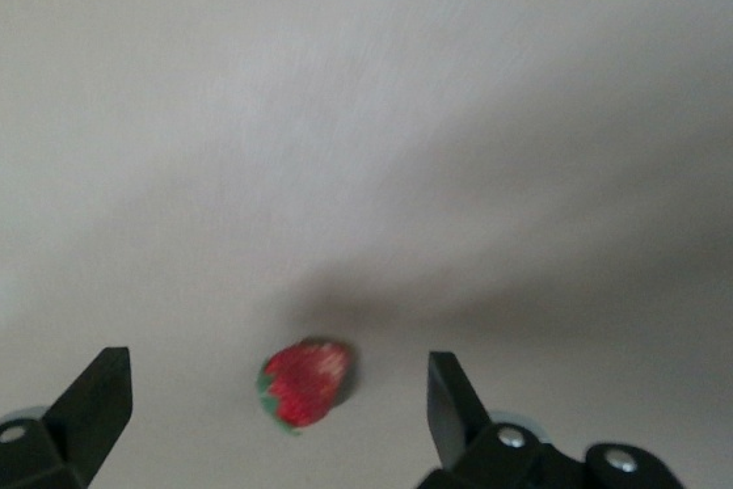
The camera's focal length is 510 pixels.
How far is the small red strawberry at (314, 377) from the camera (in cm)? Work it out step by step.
Actual size ≈ 4.2 cm
Edges: (262, 404), (354, 358)
Size in pixels = √((354 − 262)² + (404 − 358)²) = 103 px
Depth = focal length × actual size ÷ size in pixels = 510 × 4.2 ÷ 103 = 20.8 cm
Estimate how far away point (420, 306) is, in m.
0.202
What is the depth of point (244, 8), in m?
0.210
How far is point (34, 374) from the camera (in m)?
0.271
